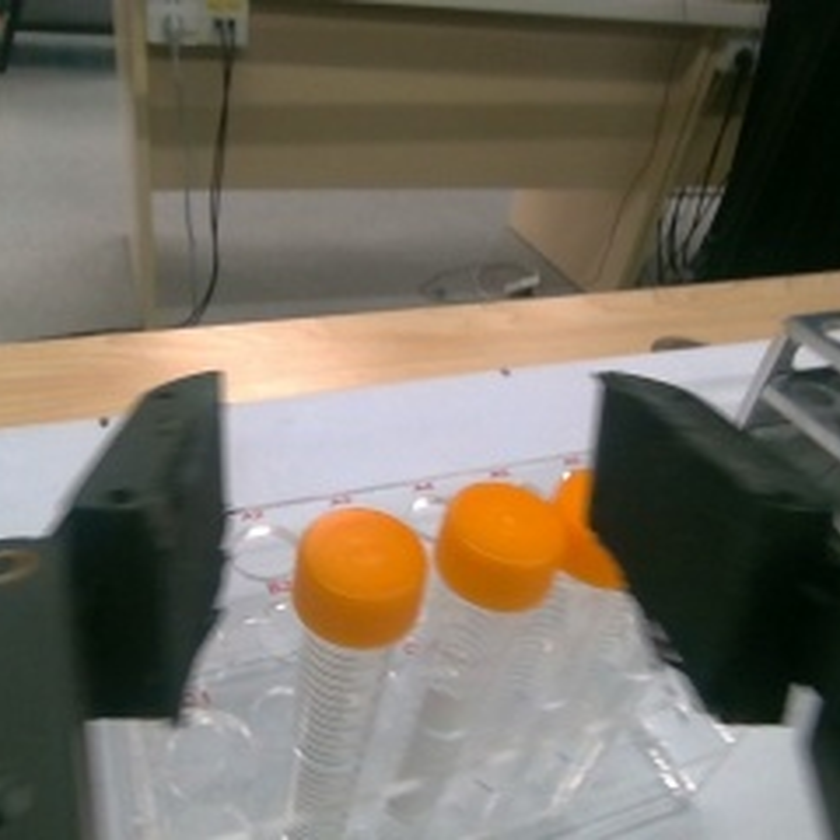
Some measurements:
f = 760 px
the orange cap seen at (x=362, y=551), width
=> It's about 20 mm across.
